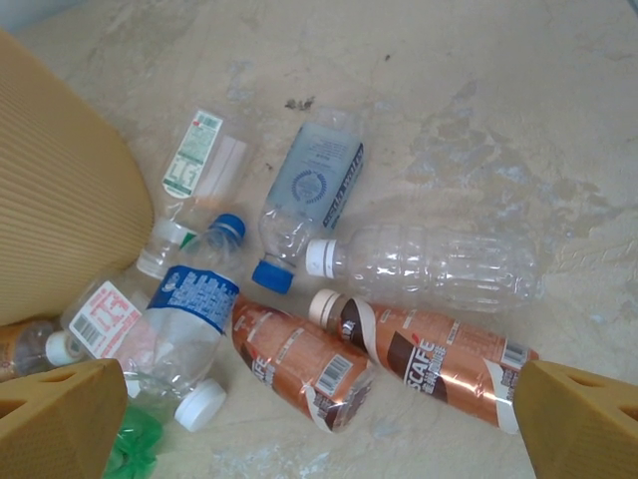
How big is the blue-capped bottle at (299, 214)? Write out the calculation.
Real size ≈ 16.0 cm
Endpoints: (266, 286), (346, 113)
Size in the image = √((346 − 266)² + (286 − 113)²) = 191 px
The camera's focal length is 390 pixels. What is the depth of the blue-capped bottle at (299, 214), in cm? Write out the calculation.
Distance from the camera = focal length × real size ÷ size in the image = 390 × 16.0 ÷ 191 = 32.7 cm
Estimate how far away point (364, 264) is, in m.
0.289
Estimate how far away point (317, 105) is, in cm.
40.0
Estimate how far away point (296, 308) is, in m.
0.344
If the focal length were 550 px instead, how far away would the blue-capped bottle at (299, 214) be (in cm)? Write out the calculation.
Distance from the camera = focal length × real size ÷ size in the image = 550 × 16.0 ÷ 191 = 46.1 cm
